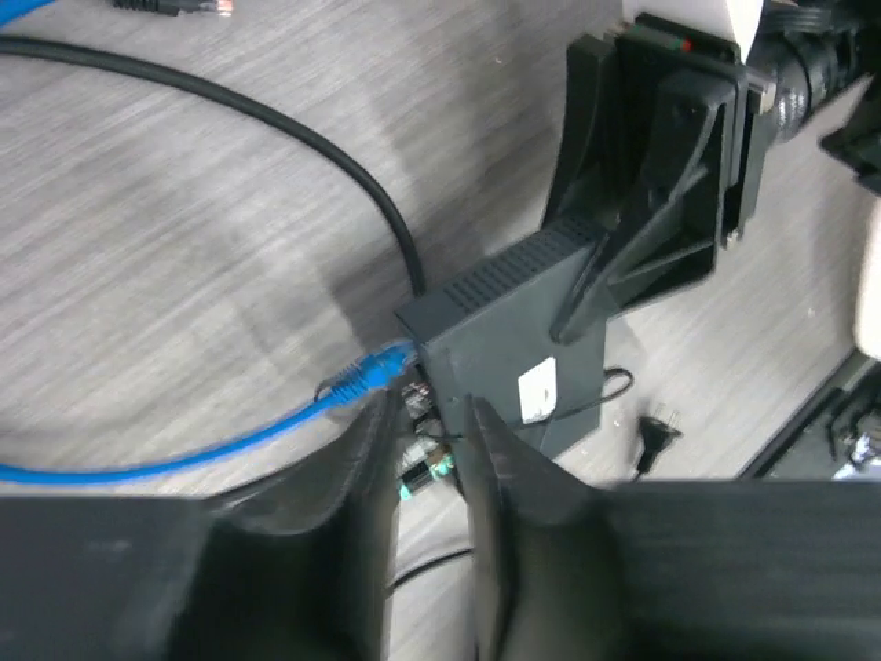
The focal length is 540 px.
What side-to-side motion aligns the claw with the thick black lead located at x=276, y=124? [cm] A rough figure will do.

7 to the left

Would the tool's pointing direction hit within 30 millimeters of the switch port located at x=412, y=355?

No.

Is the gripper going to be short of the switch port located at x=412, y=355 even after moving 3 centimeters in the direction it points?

Yes.

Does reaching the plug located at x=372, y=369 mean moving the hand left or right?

left

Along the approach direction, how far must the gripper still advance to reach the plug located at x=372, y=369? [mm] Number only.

52

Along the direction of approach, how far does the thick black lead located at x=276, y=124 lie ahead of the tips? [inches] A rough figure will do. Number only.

5

